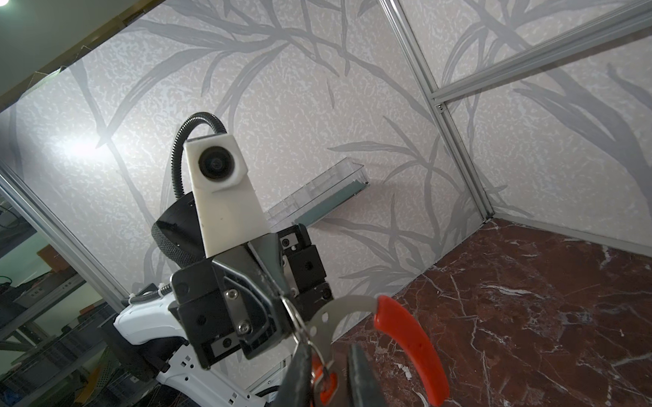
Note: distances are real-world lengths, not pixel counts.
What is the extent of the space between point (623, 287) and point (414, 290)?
1.312ft

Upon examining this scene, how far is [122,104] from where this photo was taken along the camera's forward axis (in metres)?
0.633

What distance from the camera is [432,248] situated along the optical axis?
84.6 cm

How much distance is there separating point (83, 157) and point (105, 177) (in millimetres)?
63

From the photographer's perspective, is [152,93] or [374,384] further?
[152,93]

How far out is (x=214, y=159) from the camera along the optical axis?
166mm

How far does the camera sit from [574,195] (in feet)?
1.831

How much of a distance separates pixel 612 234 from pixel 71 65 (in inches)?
49.45

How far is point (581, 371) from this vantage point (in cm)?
37.6

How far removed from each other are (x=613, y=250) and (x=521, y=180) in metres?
0.226

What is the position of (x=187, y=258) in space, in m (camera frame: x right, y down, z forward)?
(-0.128, 0.048, 0.234)

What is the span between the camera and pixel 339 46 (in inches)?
27.76

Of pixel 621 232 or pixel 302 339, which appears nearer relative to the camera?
pixel 302 339

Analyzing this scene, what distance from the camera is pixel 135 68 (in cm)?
62.8

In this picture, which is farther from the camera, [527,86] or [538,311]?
[527,86]

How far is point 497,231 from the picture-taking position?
2.362 ft

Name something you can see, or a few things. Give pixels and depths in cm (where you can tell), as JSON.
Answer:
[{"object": "small red-orange plastic key tag", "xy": [329, 391], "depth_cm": 8.4}, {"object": "silvery holed hoop", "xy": [345, 302]}]

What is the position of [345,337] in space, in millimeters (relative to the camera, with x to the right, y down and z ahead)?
(57, 366, 727)
